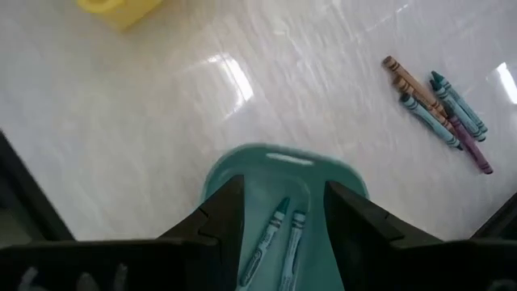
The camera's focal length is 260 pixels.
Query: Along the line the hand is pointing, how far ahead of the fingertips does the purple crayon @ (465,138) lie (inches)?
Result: About 6.5 inches.
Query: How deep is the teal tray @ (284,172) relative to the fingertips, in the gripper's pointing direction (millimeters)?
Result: 91 millimeters more.
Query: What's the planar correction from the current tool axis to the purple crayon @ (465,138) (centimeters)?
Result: The sideways and vertical offset from the gripper's axis to the purple crayon @ (465,138) is 20.6 centimeters right and 3.2 centimeters down.
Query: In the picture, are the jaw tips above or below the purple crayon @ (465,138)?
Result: The jaw tips appear below the purple crayon @ (465,138) in the picture.
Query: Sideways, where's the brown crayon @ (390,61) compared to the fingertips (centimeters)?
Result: 11.2 centimeters right, roughly.
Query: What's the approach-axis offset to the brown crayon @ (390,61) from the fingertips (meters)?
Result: 0.166 meters along the approach axis.
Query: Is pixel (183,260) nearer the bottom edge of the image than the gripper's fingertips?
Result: Yes.
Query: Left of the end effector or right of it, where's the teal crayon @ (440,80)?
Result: That's right.
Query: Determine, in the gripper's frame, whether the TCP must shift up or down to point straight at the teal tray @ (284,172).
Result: To aim directly at the teal tray @ (284,172), the end effector must shift, in its own frame, down.
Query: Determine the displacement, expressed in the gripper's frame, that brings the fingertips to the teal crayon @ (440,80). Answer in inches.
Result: The fingertips will meet the teal crayon @ (440,80) after a gripper-frame move of 6.9 inches right, 1.0 inches up and 7.1 inches forward.
